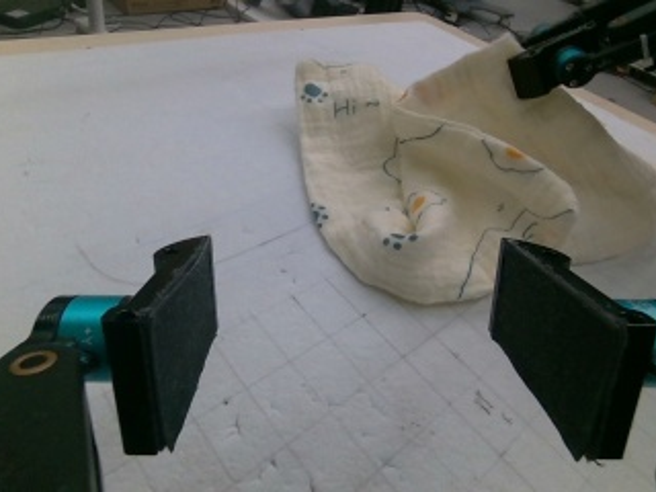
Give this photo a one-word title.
Robotics
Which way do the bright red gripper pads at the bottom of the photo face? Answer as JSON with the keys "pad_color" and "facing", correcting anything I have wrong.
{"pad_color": "black", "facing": "each other"}
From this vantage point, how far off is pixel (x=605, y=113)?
43.7 centimeters, roughly.
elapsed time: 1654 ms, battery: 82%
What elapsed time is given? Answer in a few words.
1654 ms
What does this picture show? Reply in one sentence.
A cream cloth with small printed drawings lies crumpled on a white tabletop, with black gripper jaws in the foreground and another black arm at the upper right.
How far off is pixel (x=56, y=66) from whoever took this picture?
I'd say 28.9 centimeters.
